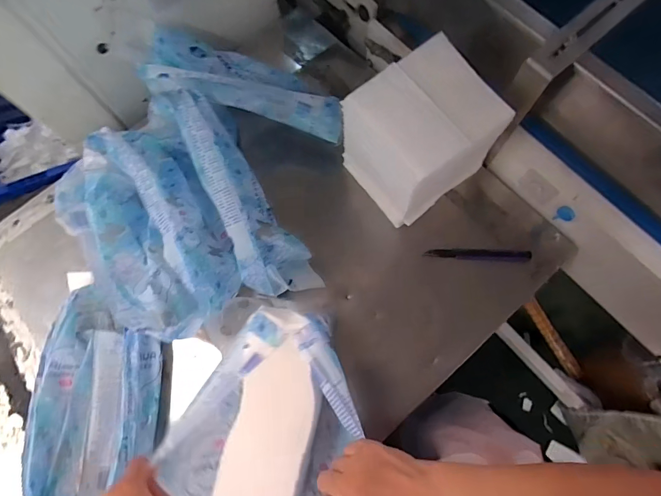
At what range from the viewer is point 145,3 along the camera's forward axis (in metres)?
0.604

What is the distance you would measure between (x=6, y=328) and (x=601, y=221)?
95.7cm

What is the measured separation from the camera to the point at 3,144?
1410 millimetres

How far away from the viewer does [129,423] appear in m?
0.531

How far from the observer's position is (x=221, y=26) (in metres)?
0.738

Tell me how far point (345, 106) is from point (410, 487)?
1.461 feet

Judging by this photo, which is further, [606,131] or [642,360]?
[642,360]

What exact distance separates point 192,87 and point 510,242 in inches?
21.86

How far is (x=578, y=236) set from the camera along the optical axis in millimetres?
593

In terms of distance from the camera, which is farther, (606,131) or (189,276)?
(606,131)

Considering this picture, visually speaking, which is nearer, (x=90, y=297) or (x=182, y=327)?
(x=182, y=327)

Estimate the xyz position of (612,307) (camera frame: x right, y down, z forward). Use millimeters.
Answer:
(487, 102, 656)

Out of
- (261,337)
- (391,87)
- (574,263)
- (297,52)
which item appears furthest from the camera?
(297,52)

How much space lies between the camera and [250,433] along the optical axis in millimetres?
424

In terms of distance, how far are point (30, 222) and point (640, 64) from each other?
1.230 m

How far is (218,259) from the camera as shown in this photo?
575mm

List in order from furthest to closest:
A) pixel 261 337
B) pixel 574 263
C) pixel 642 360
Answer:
pixel 642 360
pixel 574 263
pixel 261 337

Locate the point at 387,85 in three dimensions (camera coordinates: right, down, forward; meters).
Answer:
(0.075, -0.215, 0.502)

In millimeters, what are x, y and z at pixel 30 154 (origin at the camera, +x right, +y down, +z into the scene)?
(-1106, -344, 1403)

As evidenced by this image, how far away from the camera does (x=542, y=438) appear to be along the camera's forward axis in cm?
124.7

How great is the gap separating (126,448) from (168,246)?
0.283 metres

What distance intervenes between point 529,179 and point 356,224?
11.38 inches

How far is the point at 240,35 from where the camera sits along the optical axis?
2.523ft
